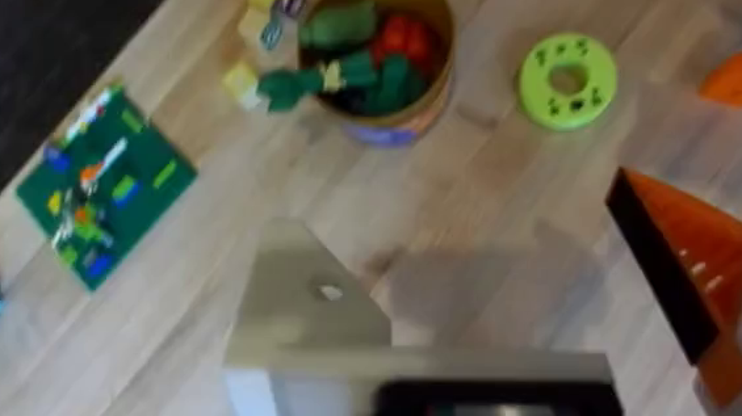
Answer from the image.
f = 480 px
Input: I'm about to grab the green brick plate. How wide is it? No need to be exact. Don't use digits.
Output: sixteen centimetres
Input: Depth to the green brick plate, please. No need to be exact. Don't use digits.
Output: fifty-three centimetres
